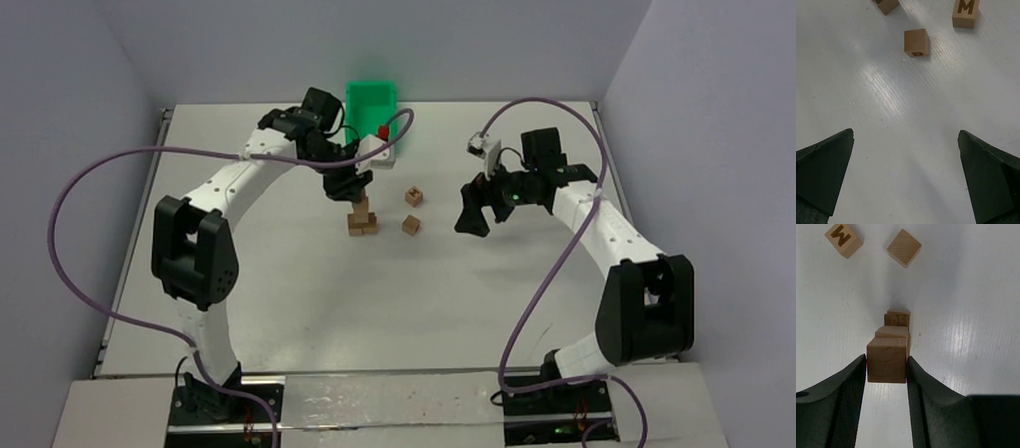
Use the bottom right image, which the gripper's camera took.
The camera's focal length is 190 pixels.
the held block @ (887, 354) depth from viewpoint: 0.14 metres
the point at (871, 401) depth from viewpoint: 0.29 metres
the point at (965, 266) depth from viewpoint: 0.26 metres
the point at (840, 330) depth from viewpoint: 0.27 metres
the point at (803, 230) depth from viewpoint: 0.25 metres
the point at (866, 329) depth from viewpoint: 0.27 metres
